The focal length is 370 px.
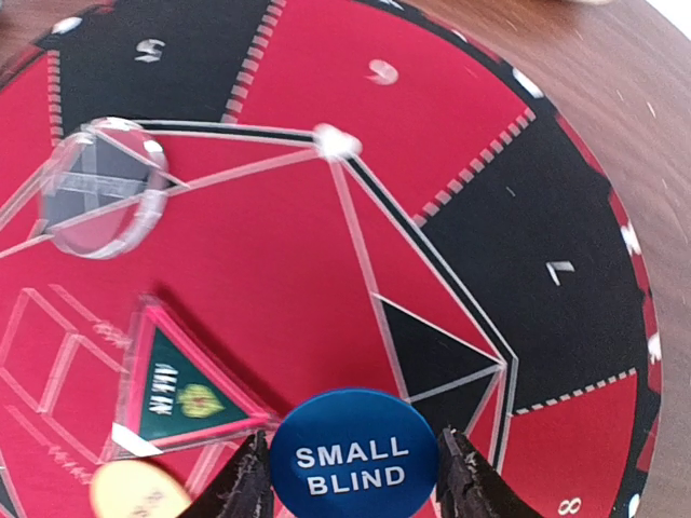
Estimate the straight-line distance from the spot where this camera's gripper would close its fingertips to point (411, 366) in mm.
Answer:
46

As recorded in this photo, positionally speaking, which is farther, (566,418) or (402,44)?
(402,44)

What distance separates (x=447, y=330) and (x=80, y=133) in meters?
0.182

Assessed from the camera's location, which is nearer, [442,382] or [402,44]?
[442,382]

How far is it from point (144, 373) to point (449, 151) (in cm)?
15.2

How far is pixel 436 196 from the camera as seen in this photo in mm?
142

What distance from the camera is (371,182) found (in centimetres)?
14.1

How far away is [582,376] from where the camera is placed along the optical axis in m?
0.135

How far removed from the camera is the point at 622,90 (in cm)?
17.1

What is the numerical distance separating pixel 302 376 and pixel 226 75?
131mm

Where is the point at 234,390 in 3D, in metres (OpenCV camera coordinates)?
(-0.042, 0.048, 0.122)

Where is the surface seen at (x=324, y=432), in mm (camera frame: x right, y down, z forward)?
(-7, 46, 89)

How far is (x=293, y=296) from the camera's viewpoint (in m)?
0.131

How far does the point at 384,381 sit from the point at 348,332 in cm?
2.3

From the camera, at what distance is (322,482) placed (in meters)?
0.086

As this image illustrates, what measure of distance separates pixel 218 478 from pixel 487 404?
0.105 m

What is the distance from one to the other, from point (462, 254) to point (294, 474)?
3.91 inches

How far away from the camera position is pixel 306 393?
126 millimetres

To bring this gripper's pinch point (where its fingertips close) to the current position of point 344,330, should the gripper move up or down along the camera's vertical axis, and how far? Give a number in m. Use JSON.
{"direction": "up", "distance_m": 0.028}

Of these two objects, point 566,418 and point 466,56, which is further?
point 466,56

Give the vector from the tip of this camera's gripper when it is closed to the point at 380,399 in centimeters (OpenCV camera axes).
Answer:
(0.6, -1.7, -0.1)

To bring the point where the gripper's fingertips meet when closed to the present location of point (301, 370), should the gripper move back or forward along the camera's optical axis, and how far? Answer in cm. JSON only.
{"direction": "forward", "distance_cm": 3.5}

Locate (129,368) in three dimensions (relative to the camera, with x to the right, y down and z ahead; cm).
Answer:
(-8.6, 4.4, 12.0)

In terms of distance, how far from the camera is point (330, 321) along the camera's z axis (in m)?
0.131

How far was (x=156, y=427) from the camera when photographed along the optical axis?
0.382 feet
